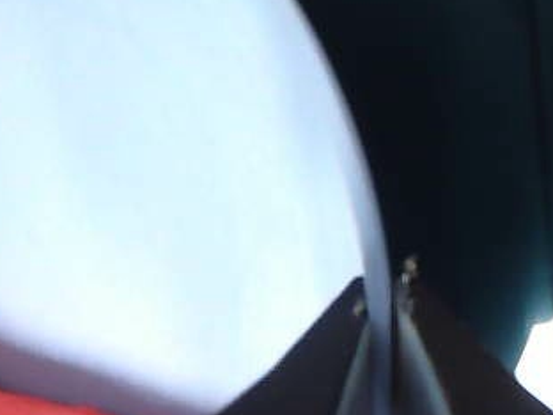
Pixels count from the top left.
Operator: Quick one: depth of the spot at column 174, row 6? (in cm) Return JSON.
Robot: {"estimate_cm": 15.1}
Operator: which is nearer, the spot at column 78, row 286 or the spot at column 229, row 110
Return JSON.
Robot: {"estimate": "spot at column 229, row 110"}
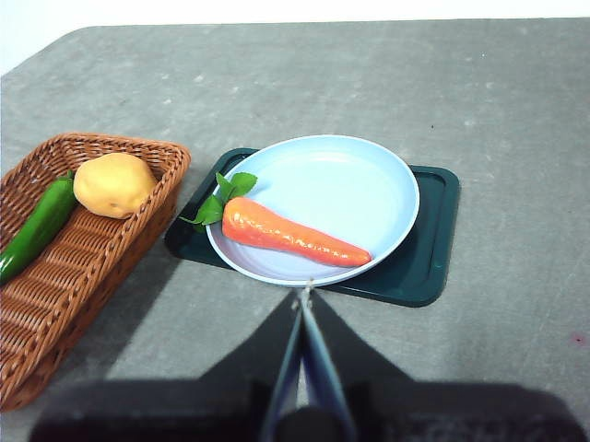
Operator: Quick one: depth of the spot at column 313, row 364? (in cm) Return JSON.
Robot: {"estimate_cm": 10.3}
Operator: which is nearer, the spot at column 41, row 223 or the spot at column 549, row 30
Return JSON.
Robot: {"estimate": "spot at column 41, row 223"}
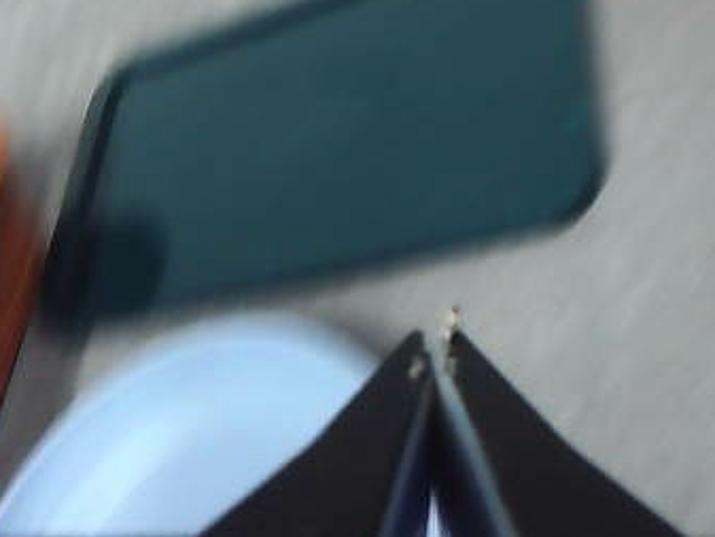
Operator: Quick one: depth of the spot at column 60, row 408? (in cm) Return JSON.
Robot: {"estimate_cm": 42.0}
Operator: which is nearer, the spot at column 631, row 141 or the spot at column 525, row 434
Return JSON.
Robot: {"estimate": "spot at column 525, row 434"}
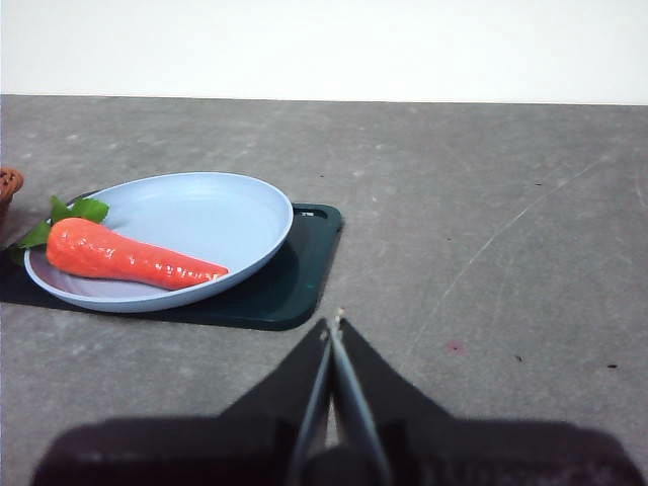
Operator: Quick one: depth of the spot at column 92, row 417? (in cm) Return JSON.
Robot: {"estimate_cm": 25.0}
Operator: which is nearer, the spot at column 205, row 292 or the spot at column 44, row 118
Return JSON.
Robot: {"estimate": "spot at column 205, row 292"}
